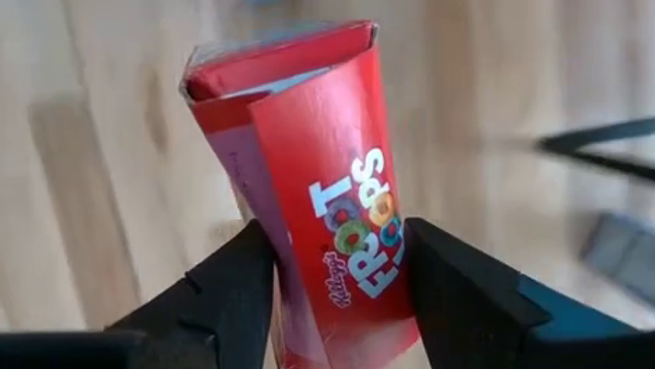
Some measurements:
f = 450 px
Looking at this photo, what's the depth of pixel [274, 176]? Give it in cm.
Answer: 8.1 cm
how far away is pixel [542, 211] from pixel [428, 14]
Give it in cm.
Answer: 16.4 cm
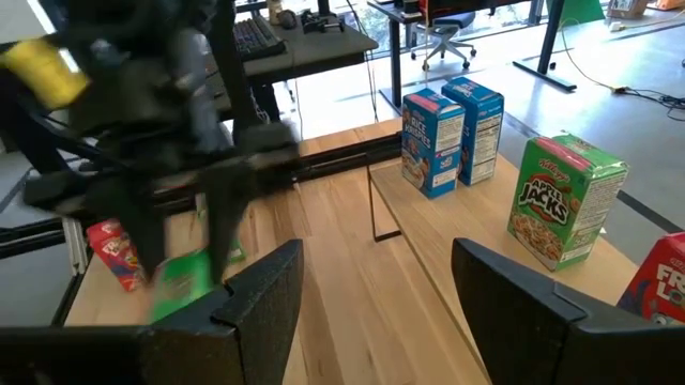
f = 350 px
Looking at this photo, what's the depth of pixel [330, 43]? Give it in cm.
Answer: 115.8 cm
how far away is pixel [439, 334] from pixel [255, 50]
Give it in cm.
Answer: 94.5 cm
